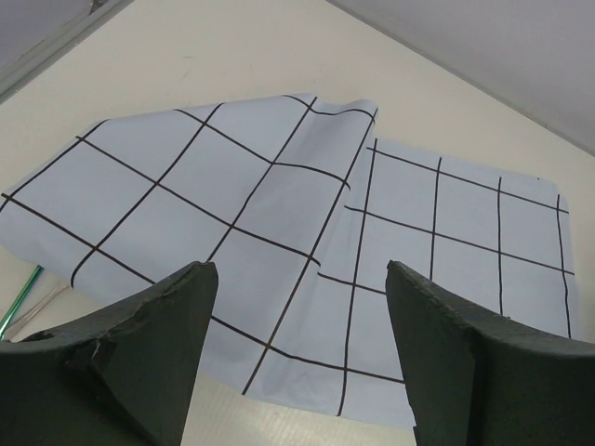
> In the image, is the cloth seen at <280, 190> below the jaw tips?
nope
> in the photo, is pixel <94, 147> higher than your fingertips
yep
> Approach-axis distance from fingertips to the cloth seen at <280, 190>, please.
around 19.3 cm
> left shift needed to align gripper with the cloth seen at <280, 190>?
yep
